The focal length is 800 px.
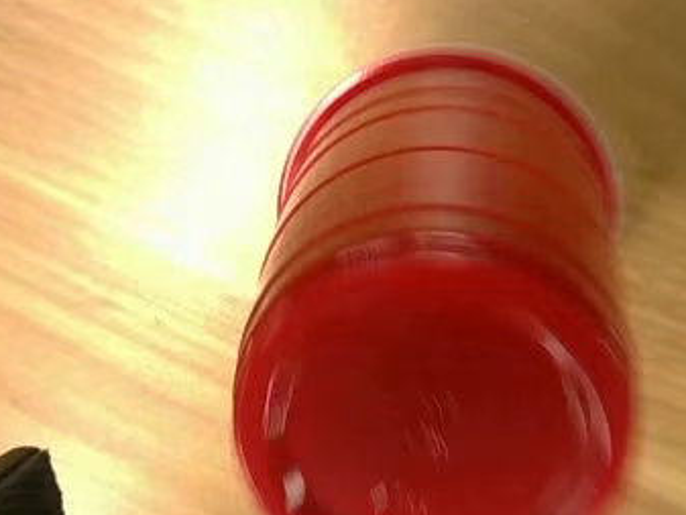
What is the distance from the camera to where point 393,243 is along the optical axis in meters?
0.11

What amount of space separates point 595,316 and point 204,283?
0.493 feet

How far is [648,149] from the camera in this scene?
20.8 cm

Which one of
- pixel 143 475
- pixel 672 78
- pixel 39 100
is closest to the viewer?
pixel 672 78

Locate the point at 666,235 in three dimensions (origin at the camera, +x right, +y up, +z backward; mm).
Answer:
(90, 6, -216)

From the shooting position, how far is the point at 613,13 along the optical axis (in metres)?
0.20

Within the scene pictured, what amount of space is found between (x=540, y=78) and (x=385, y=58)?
1.62 inches

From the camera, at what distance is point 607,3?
0.20 metres

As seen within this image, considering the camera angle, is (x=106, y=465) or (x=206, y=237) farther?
(x=106, y=465)

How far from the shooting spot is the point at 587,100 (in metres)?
0.21

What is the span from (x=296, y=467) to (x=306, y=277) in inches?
1.15

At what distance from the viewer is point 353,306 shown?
0.11 m

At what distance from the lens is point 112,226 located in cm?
23.7

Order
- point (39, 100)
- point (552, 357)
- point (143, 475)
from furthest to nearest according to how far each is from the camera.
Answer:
1. point (143, 475)
2. point (39, 100)
3. point (552, 357)

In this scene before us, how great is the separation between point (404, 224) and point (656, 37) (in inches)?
4.82

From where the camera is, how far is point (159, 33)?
21.5 centimetres

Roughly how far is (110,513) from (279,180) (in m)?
0.13

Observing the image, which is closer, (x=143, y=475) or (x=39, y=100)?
(x=39, y=100)

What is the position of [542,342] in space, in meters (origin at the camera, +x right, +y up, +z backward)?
(0.027, -0.012, -0.108)

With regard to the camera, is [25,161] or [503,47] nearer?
[503,47]

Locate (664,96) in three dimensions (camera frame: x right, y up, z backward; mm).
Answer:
(85, 43, -203)

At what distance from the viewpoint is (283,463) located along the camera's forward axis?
0.12 metres
